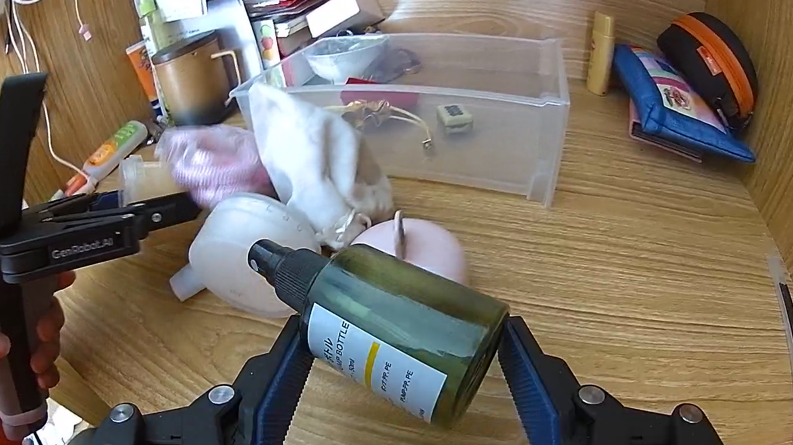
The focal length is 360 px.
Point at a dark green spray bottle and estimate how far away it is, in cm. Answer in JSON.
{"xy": [417, 337], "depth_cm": 8.8}
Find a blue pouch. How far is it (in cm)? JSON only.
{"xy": [673, 114], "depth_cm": 22.5}
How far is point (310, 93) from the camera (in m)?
0.234
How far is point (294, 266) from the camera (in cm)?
11.6
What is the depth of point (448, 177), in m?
0.255
